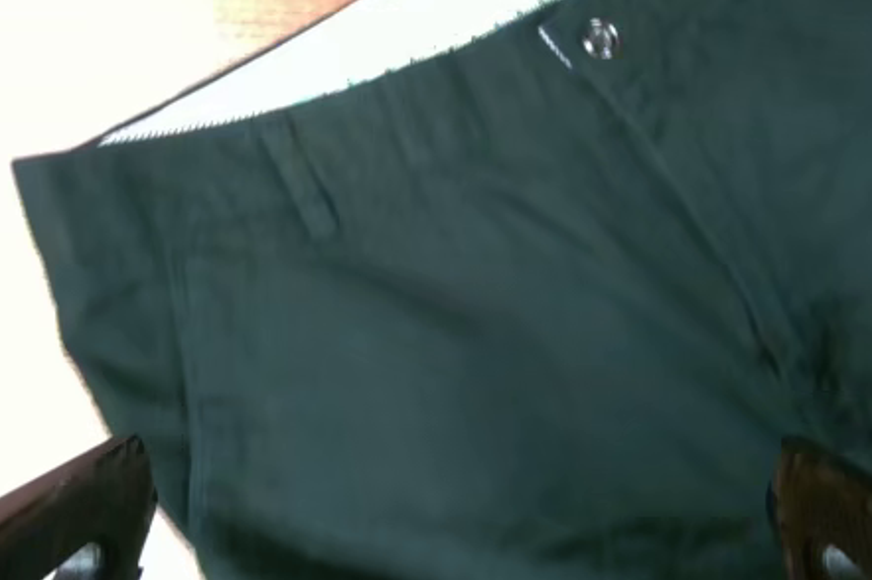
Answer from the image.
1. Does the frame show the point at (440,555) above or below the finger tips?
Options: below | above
below
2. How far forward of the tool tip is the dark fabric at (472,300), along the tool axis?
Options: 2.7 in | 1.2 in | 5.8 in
5.8 in
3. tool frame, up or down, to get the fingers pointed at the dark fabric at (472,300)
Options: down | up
down
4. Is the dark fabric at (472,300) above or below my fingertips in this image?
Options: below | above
above
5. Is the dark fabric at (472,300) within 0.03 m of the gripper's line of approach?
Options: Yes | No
No
